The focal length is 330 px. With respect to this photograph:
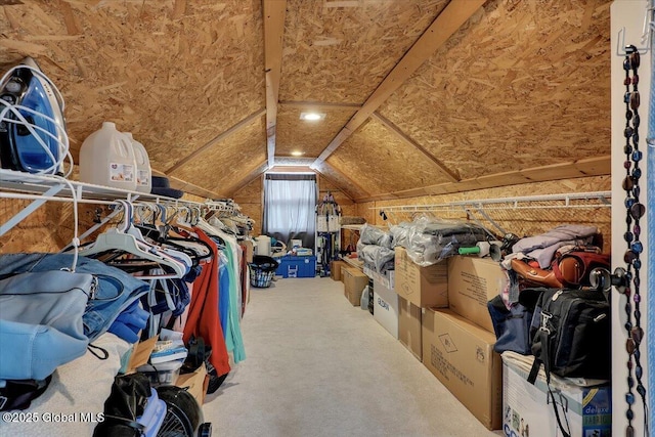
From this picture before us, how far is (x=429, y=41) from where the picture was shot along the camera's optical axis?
1.78m

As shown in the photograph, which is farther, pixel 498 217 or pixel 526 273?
pixel 498 217

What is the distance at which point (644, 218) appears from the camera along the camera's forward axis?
3.47 ft

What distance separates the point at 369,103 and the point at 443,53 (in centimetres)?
99

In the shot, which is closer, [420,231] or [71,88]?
[71,88]

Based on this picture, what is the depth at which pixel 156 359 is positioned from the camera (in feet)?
5.21

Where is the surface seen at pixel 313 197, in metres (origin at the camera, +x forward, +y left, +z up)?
(7.39, 0.31, 0.48)

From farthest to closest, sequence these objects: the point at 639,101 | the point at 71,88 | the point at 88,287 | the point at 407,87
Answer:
1. the point at 407,87
2. the point at 71,88
3. the point at 639,101
4. the point at 88,287

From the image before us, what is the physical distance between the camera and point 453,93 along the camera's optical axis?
2096 mm

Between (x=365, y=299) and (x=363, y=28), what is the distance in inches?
130

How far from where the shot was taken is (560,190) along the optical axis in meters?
2.23

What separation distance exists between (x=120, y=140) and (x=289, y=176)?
5.83 metres

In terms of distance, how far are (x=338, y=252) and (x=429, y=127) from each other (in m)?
4.54

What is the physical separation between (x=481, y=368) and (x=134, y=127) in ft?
8.05

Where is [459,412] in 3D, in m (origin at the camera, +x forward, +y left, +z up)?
(2.08, -0.82, -1.22)

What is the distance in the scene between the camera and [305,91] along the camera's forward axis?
2607 millimetres

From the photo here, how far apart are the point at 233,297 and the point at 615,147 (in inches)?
86.9

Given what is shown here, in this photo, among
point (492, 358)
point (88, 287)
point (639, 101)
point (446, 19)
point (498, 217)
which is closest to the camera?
point (88, 287)

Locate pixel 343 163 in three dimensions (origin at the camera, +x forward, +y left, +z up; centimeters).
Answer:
(532, -25, 89)

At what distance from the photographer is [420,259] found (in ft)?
8.48

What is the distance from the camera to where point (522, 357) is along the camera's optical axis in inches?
63.9

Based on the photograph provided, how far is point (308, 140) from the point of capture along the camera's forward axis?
173 inches

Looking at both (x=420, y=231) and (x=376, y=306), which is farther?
(x=376, y=306)
